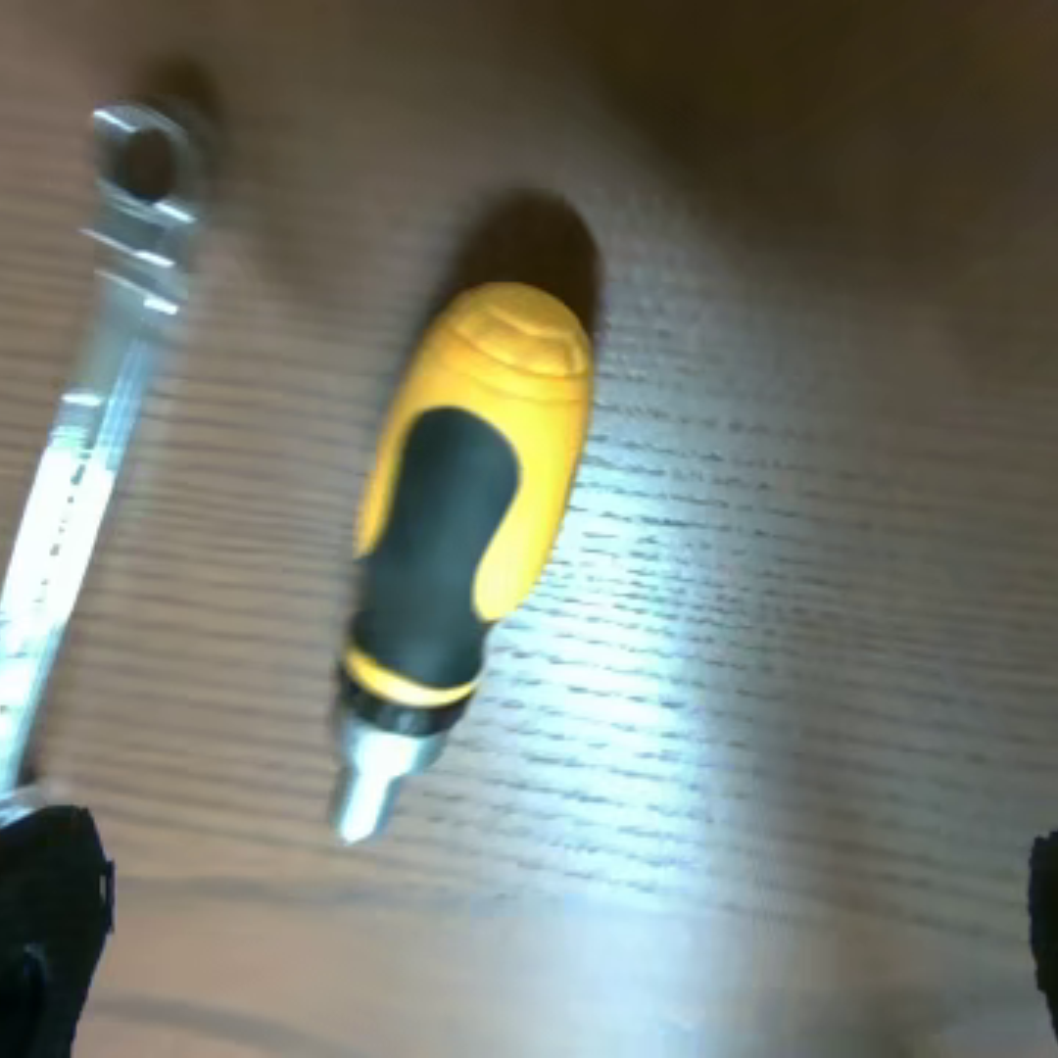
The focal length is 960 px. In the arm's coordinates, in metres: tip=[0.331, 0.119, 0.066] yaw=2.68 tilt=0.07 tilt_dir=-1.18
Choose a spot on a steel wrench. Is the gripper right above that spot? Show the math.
Steel wrench: at (69, 501)
Going straight down, the gripper lands at: (591, 538)
Gap right in the image ≈ -0.093 m
Gap up in the image ≈ 0.005 m
Image right, in the arm's axes = (cos(yaw), sin(yaw)) = (cos(2.68), sin(2.68)) = (-0.895, 0.445)
Image up, in the arm's axes = (-sin(yaw), cos(yaw)) = (-0.445, -0.895)
Move = gap right × image right + gap up × image up = -0.093 × (-0.895, 0.445) + 0.005 × (-0.445, -0.895) = (0.081, -0.046) m
New position = tip + move = (0.331, 0.119) + (0.081, -0.046) = (0.412, 0.073) m
Length of the move = √(0.081² + (-0.046)²) = 0.093 m
Lined up (within 0.02 m)? 0.093 ≥ 0.02, so no
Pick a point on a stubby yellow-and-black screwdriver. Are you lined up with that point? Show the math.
Stubby yellow-and-black screwdriver: at (459, 501)
Going straight down, the gripper lands at: (591, 538)
Gap right in the image ≈ -0.019 m
Gap up in the image ≈ 0.017 m
Image right, in the arm's axes = (cos(yaw), sin(yaw)) = (cos(2.68), sin(2.68)) = (-0.895, 0.445)
Image up, in the arm's axes = (-sin(yaw), cos(yaw)) = (-0.445, -0.895)
Move = gap right × image right + gap up × image up = -0.019 × (-0.895, 0.445) + 0.017 × (-0.445, -0.895) = (0.009, -0.024) m
New position = tip + move = (0.331, 0.119) + (0.009, -0.024) = (0.340, 0.095) m
Length of the move = √(0.009² + (-0.024)²) = 0.026 m
Lined up (within 0.02 m)? 0.026 ≥ 0.02, so no
